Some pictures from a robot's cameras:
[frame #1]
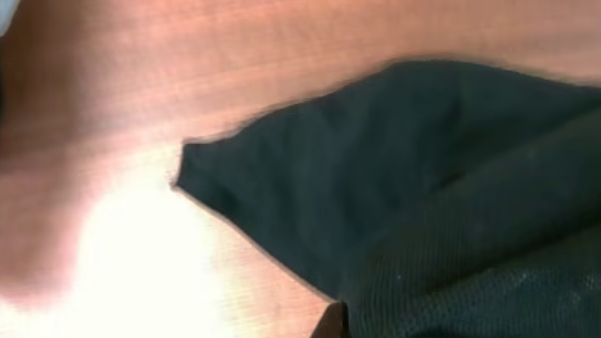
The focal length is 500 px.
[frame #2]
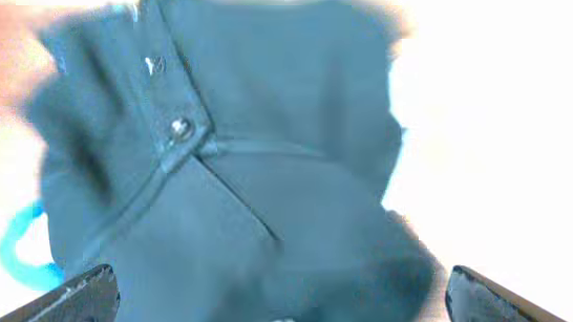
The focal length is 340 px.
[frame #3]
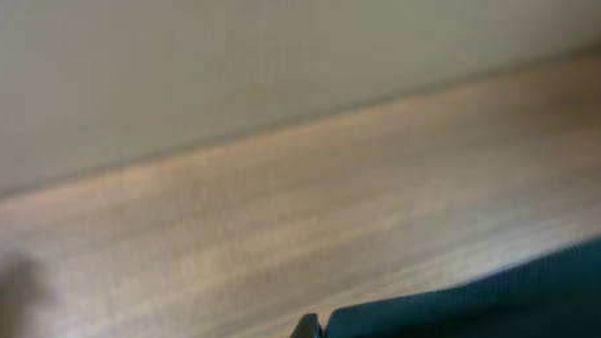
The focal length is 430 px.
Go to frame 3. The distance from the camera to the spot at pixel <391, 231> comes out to 47.6 centimeters.
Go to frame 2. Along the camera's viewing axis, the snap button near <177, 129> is 16.7 centimeters out.
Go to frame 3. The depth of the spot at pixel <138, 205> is 48.8 centimeters.
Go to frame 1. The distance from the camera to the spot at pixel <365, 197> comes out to 29.1 centimeters.
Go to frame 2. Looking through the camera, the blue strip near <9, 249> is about 23.4 centimeters away.
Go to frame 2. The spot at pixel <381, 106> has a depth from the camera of 19.6 centimeters.
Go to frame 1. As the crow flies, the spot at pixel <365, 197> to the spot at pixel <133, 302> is 14.8 centimeters.
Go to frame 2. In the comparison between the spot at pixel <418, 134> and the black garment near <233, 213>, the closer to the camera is the black garment near <233, 213>.
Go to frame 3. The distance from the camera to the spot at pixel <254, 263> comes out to 44.9 centimeters.
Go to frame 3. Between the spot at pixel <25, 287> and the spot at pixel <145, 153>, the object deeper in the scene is the spot at pixel <145, 153>.
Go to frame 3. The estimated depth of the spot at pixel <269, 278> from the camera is 44.0 centimeters.
